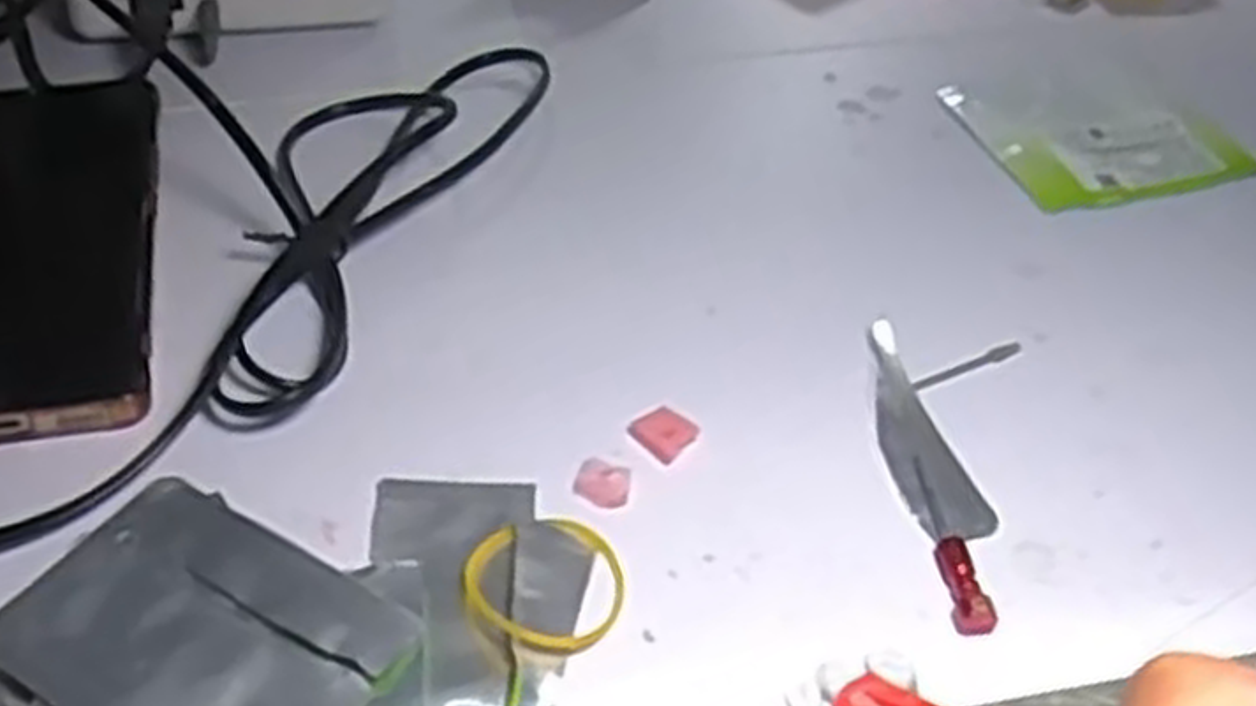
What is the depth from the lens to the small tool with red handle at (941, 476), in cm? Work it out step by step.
Edge pixels: (872, 324), (996, 623)
Real size across the view: about 8.9 cm
Size in pixels = sqrt((996 - 872)^2 + (623 - 324)^2) = 324 px
Focal length: about 1360 px
Distance = focal length * real size / size in pixels = 1360 * 8.9 / 324 = 37.4 cm
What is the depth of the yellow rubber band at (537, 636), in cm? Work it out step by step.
Edge pixels: (461, 584), (626, 584)
Real size across the view: about 4.2 cm
Size in pixels = 626 - 461 = 165 px
Distance = focal length * real size / size in pixels = 1360 * 4.2 / 165 = 34.6 cm
